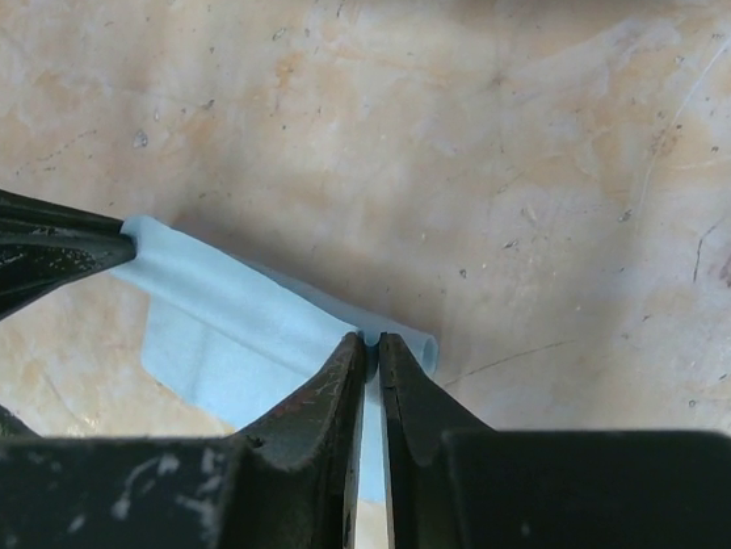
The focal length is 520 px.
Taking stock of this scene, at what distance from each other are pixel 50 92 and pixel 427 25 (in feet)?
0.683

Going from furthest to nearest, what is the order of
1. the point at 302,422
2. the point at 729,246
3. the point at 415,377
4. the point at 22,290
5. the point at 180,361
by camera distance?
the point at 180,361 > the point at 22,290 > the point at 729,246 > the point at 415,377 > the point at 302,422

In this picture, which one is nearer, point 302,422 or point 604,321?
point 302,422

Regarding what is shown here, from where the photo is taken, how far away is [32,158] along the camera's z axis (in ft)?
0.909

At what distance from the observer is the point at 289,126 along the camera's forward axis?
0.197m

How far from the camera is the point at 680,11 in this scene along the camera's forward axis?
13.5 cm

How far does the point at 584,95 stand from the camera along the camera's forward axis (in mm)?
147

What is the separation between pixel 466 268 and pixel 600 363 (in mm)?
49

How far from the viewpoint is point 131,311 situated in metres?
0.241

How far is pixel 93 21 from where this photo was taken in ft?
0.827

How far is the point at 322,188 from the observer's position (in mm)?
190

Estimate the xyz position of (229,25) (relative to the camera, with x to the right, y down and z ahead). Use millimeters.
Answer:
(-56, -102, 211)

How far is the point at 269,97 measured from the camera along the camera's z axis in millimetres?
201

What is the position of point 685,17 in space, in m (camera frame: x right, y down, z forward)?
(0.087, -0.070, 0.134)

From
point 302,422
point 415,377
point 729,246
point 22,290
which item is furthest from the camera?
point 22,290

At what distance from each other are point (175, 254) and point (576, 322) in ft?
0.457

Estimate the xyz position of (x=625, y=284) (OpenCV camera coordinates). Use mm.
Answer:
(74, 3, 142)

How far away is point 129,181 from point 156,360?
0.273 ft

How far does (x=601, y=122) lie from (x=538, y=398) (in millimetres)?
83

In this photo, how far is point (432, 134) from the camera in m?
0.170

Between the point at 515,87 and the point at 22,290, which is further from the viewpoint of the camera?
the point at 22,290

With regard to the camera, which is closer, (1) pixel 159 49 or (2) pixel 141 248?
(2) pixel 141 248

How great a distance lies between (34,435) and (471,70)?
288 millimetres
